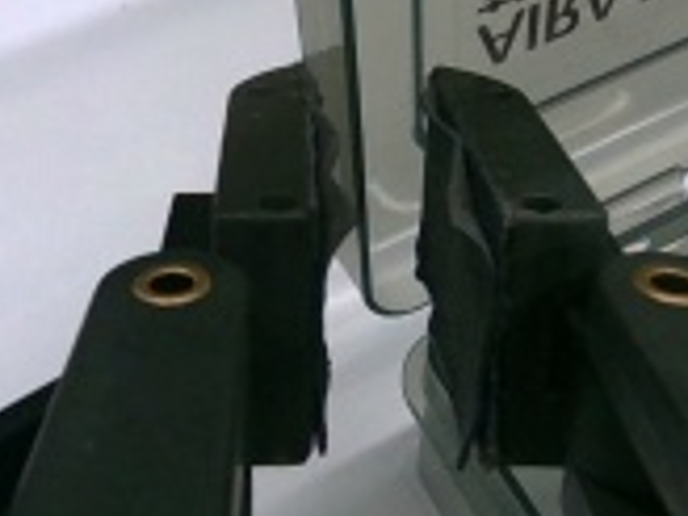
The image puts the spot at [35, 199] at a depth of 17.1 centimeters.
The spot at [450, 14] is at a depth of 11.0 centimeters.
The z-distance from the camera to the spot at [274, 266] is 8.4 centimeters.
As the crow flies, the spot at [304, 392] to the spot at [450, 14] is 5.0 centimeters.
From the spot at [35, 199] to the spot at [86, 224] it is 1.2 centimeters.
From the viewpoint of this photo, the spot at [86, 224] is 16.8 centimeters away.
